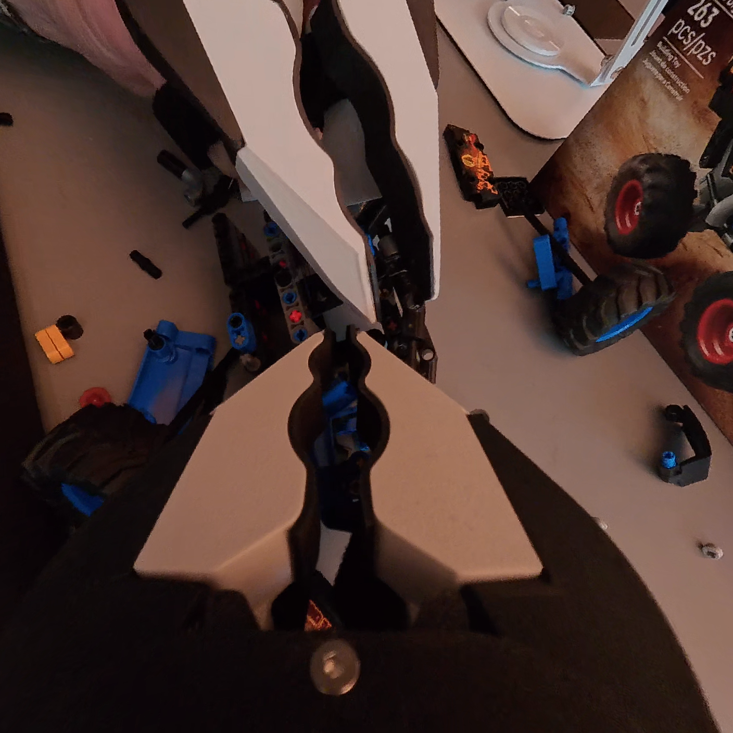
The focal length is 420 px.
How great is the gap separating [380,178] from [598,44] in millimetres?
448

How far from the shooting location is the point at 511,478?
0.266ft

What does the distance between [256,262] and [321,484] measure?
0.091 meters

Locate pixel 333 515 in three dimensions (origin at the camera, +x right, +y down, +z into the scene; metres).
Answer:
(-0.011, 0.046, 0.126)

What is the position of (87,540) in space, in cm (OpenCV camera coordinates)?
(-4.5, 2.8, 6.4)

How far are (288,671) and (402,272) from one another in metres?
0.121

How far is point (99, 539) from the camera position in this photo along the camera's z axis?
6.4 cm

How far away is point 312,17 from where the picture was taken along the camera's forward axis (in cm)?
13.2

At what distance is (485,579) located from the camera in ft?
0.209

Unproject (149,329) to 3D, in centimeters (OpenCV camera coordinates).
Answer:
(-9.2, -1.5, 17.0)

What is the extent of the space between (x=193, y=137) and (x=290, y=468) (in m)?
0.126

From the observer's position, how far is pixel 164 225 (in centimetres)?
20.6

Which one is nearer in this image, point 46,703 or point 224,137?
point 46,703

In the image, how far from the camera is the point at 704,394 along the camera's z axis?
0.876 feet

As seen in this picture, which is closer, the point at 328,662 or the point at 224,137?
the point at 328,662

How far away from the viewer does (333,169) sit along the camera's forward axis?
122 mm

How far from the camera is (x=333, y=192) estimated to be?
0.400 feet

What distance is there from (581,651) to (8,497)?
0.162 meters

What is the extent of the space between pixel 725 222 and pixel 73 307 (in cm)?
31.8

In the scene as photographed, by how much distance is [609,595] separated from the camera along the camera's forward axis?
2.46 inches
